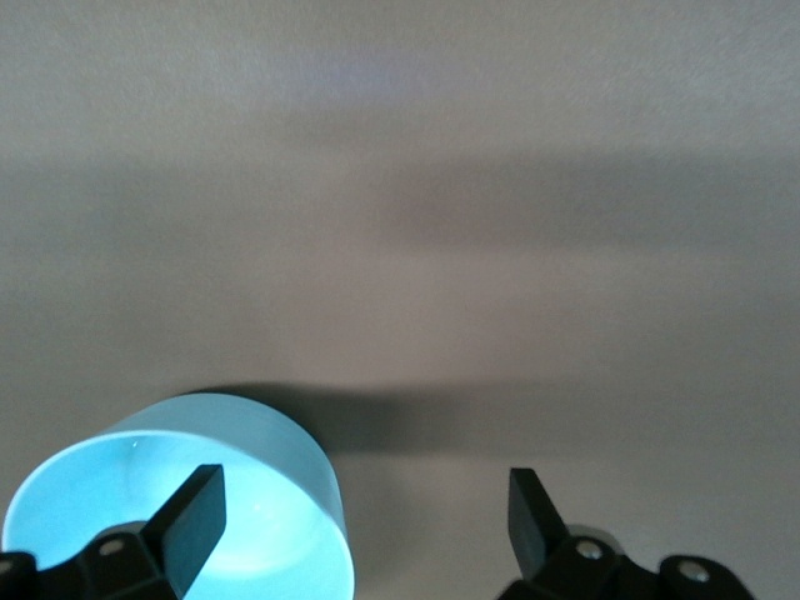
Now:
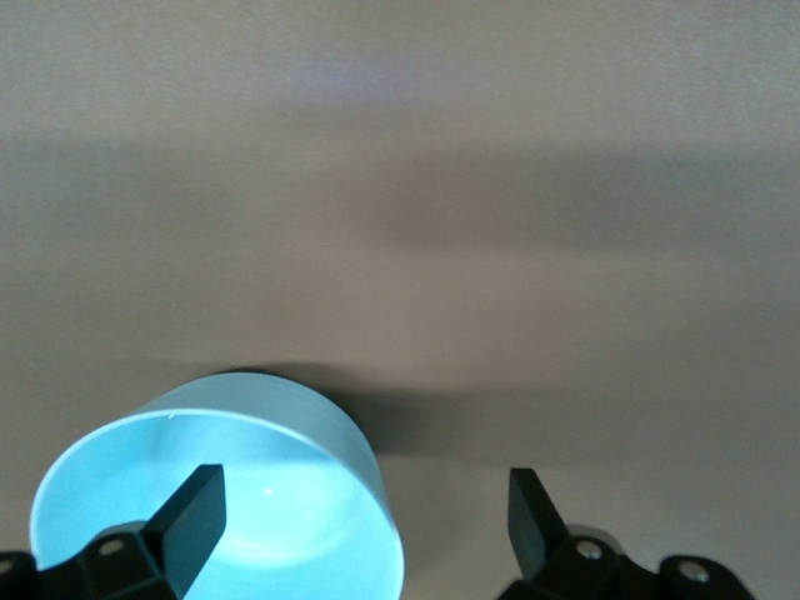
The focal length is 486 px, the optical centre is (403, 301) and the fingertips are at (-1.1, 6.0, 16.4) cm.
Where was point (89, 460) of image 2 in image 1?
[59, 479]
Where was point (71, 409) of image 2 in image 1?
[45, 429]
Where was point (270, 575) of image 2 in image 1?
[239, 586]
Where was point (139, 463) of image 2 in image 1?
[108, 481]
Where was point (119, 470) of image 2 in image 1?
[89, 488]
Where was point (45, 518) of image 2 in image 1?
[18, 533]
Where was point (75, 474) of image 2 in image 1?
[46, 491]
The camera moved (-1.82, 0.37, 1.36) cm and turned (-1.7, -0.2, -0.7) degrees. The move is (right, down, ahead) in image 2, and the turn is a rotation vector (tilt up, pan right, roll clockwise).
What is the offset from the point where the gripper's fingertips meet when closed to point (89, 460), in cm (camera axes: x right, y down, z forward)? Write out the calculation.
Same point in image 1: (59, 479)
Lens distortion: small
Without the rotation = (59, 479) rotated by (1.7, 0.2, 0.7) degrees = (63, 458)
Disparity in x = 63 - 89 = -26 px
Pixels from centre = 63 - 403 = -340 px
Depth = (focal length · move right - pixels from centre · move ahead) / disparity = (486 · (-1.82) - (-340) · 1.36) / (-26) = (-884.52 - (-462.4)) / (-26) = -422.12 / (-26) = 16.2 cm
Right of the camera ≈ -10.6 cm
Down from the camera ≈ 5.4 cm
From the fingertips = (right, down, depth) - fingertips = (-10.6, 5.4, 16.2) - (-1.1, 6.0, 16.4) = (-9.5, -0.6, -0.2) cm
Between the fingers? no
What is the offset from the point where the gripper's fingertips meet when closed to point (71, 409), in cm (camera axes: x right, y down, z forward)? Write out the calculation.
Same point in image 1: (45, 429)
Lens distortion: small
Without the rotation = (45, 429) rotated by (1.7, 0.2, 0.7) degrees = (49, 409)
Disparity in x = 49 - 71 = -22 px
Pixels from centre = 49 - 403 = -354 px
Depth = (focal length · move right - pixels from centre · move ahead) / disparity = (486 · (-1.82) - (-354) · 1.36) / (-22) = (-884.52 - (-481.44)) / (-22) = -403.08 / (-22) = 18.3 cm
Right of the camera = (x - centre x) · depth / focal length = (71 - 403) · 18.3 / 486 = -12.5 cm
Down from the camera = (y - centre y) · depth / focal length = (409 - 301) · 18.3 / 486 = 4.1 cm
From the fingertips = (right, down, depth) - fingertips = (-12.5, 4.1, 18.3) - (-1.1, 6.0, 16.4) = (-11.4, -1.9, 1.9) cm
Between the fingers? no
